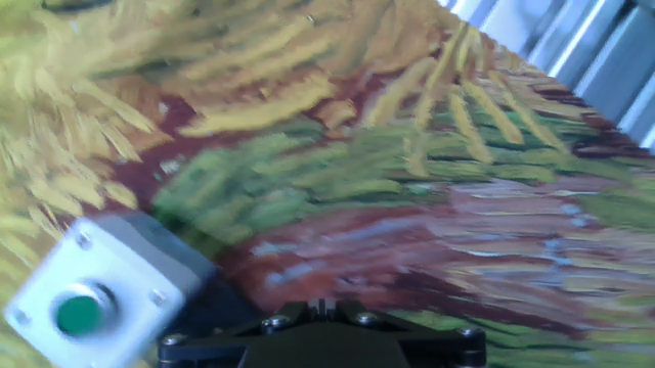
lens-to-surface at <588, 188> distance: 0.312 m
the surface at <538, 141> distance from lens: 0.312 m
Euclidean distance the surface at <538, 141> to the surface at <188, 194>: 0.239 m
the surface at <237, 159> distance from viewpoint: 0.315 m
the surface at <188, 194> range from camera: 0.315 m
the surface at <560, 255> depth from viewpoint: 0.312 m
